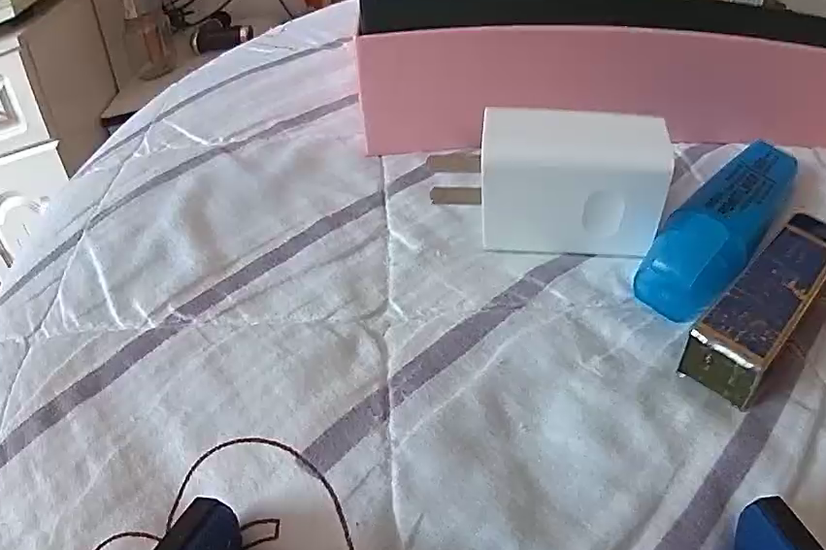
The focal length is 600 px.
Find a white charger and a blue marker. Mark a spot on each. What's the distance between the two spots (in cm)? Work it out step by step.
White charger: at (564, 179), depth ~ 14.6 cm
Blue marker: at (715, 232), depth ~ 15.1 cm
Gap across the image ~ 4.4 cm
Depth gap = 15.1 - 14.6 = 0.5 cm
Distance = sqrt(gap across the image**2 + depth gap**2) = sqrt(4.4**2 + 0.5**2) = 4.4 cm
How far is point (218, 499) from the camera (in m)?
0.11
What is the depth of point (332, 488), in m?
0.11
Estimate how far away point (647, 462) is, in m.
0.12
